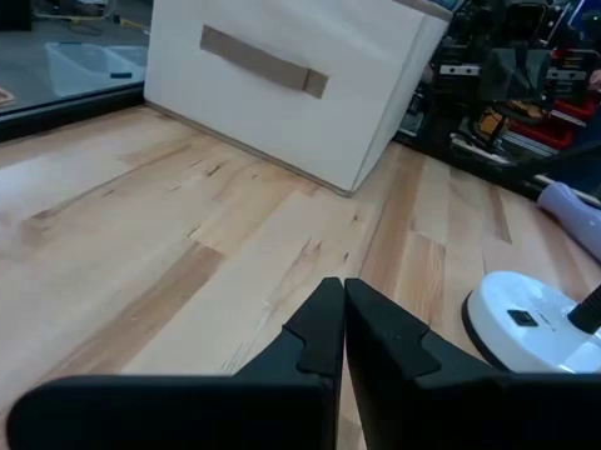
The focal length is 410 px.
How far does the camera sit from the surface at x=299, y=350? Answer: ~6.6 cm.
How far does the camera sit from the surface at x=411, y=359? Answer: ~6.3 cm.
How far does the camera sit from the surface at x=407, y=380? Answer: ~6.0 cm.
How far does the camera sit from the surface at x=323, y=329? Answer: ~7.4 cm.
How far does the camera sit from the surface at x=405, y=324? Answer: ~7.7 cm.
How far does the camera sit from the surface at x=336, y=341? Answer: ~7.0 cm.
